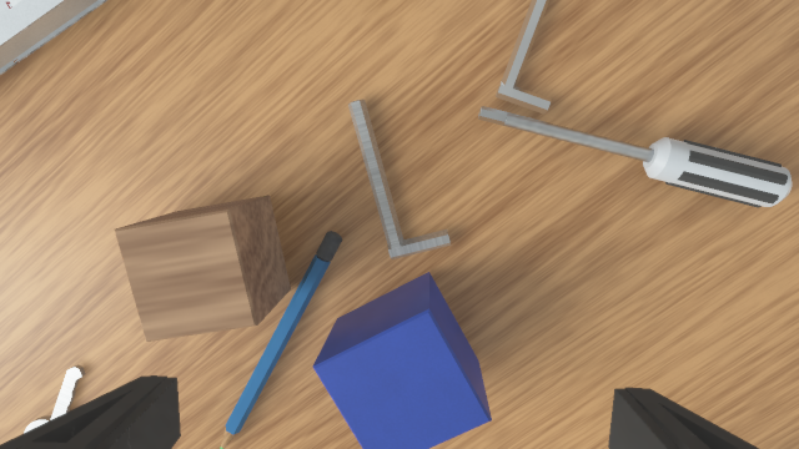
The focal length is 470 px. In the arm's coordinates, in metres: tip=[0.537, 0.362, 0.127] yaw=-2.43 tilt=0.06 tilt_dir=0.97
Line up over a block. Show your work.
Block: pixel (403, 371)
Going straight down, the gripper lands at: (413, 266)
Offset right in the picture: about 0.000 m
Offset up in the picture: about -0.023 m
Picture right, in the arm's axes = (cos(yaw), sin(yaw)) = (cos(-2.43), sin(-2.43)) = (-0.757, -0.653)
Picture up, in the arm's axes = (-sin(yaw), cos(yaw)) = (0.653, -0.757)
Move = offset right * picture right + offset up * picture up = 0.000 * (-0.757, -0.653) + (-0.023) * (0.653, -0.757) = (-0.015, 0.017) m
Target = tip + move = (0.537, 0.362) + (-0.015, 0.017) = (0.522, 0.379) m
Length of the move = sqrt((-0.015)^2 + 0.017^2) = 0.023 m
Lined up before the move (within 0.02 m)? 0.023 >= 0.02, so no
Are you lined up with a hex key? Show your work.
Hex key: pixel (385, 195)
Going straight down, the gripper lands at: (413, 266)
Offset right in the picture: about -0.012 m
Offset up in the picture: about 0.031 m
Picture right, in the arm's axes = (cos(yaw), sin(yaw)) = (cos(-2.43), sin(-2.43)) = (-0.757, -0.653)
Picture up, in the arm's axes = (-sin(yaw), cos(yaw)) = (0.653, -0.757)
Move = offset right * picture right + offset up * picture up = -0.012 * (-0.757, -0.653) + 0.031 * (0.653, -0.757) = (0.029, -0.016) m
Target = tip + move = (0.537, 0.362) + (0.029, -0.016) = (0.566, 0.346) m
Length of the move = sqrt(0.029^2 + (-0.016)^2) = 0.033 m
Lined up (within 0.02 m)? 0.033 >= 0.02, so no
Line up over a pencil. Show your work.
Pencil: pixel (281, 334)
Going straight down, the gripper lands at: (413, 266)
Offset right in the picture: about -0.054 m
Offset up in the picture: about -0.031 m
Picture right, in the arm's axes = (cos(yaw), sin(yaw)) = (cos(-2.43), sin(-2.43)) = (-0.757, -0.653)
Picture up, in the arm's axes = (-sin(yaw), cos(yaw)) = (0.653, -0.757)
Move = offset right * picture right + offset up * picture up = -0.054 * (-0.757, -0.653) + (-0.031) * (0.653, -0.757) = (0.021, 0.059) m
Target = tip + move = (0.537, 0.362) + (0.021, 0.059) = (0.558, 0.421) m
Length of the move = sqrt(0.021^2 + 0.059^2) = 0.063 m
Lined up before the move (within 0.02 m)? 0.063 >= 0.02, so no
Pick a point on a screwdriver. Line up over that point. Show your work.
Screwdriver: pixel (676, 161)
Going straight down, the gripper lands at: (413, 266)
Offset right in the picture: about 0.094 m
Offset up in the picture: about 0.047 m
Picture right, in the arm's axes = (cos(yaw), sin(yaw)) = (cos(-2.43), sin(-2.43)) = (-0.757, -0.653)
Picture up, in the arm's axes = (-sin(yaw), cos(yaw)) = (0.653, -0.757)
Move = offset right * picture right + offset up * picture up = 0.094 * (-0.757, -0.653) + 0.047 * (0.653, -0.757) = (-0.040, -0.097) m
Target = tip + move = (0.537, 0.362) + (-0.040, -0.097) = (0.497, 0.265) m
Length of the move = sqrt((-0.040)^2 + (-0.097)^2) = 0.105 m
Lined up before the move (within 0.02 m)? 0.105 >= 0.02, so no
